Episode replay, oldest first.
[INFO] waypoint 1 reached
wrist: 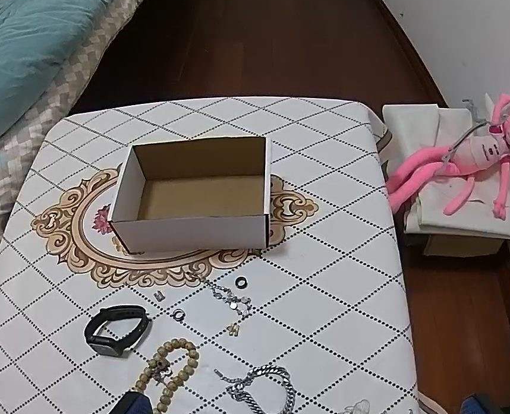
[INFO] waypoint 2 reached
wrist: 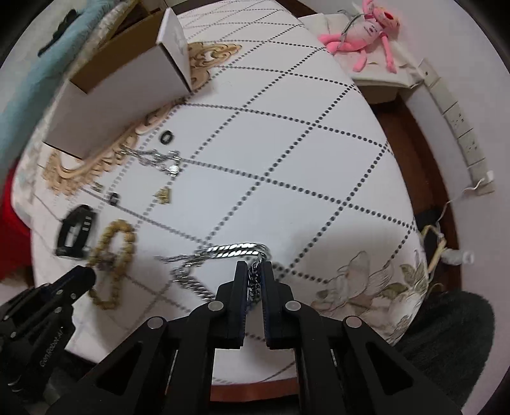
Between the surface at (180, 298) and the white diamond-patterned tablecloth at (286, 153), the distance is 14 centimeters.
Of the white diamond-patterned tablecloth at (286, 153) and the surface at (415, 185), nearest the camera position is the white diamond-patterned tablecloth at (286, 153).
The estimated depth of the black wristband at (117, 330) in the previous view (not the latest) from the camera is 38 centimeters.
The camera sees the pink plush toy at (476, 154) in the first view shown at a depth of 78 centimeters.
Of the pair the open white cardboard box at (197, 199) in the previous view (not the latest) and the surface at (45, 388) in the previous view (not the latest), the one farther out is the open white cardboard box at (197, 199) in the previous view (not the latest).
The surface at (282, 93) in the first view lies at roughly 133 centimeters from the camera.
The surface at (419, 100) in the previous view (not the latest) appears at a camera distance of 132 centimeters.
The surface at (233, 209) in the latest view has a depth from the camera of 14 centimeters.
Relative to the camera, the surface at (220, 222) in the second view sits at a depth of 14 centimeters.
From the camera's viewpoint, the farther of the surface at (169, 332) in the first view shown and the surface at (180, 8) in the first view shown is the surface at (180, 8) in the first view shown.
